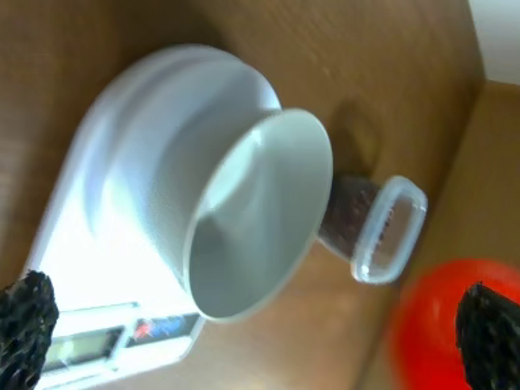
So is the scale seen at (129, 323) left of the fingers, or right of them?
Left.
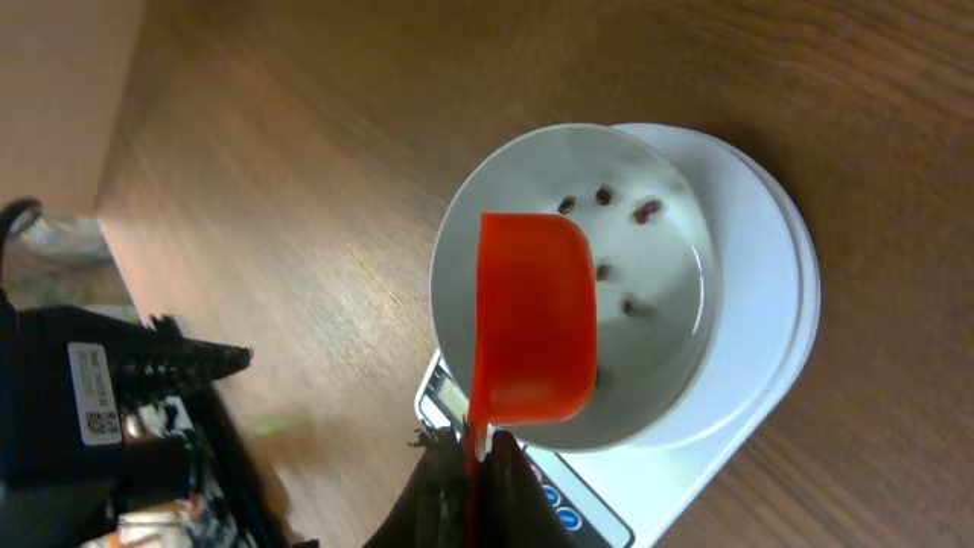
So is the white scale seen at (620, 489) left of the fingers, or right of them?
Right.
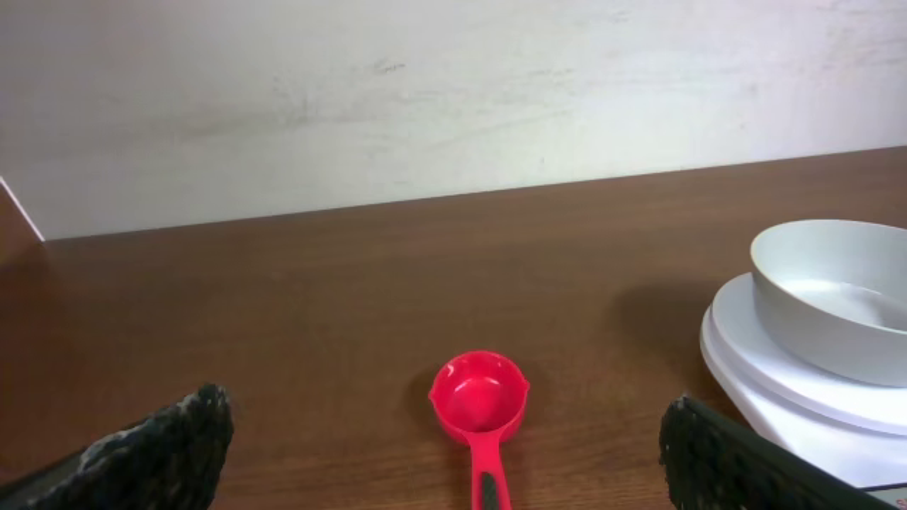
So is the white scale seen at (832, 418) left of the fingers, or right of them?
Right.
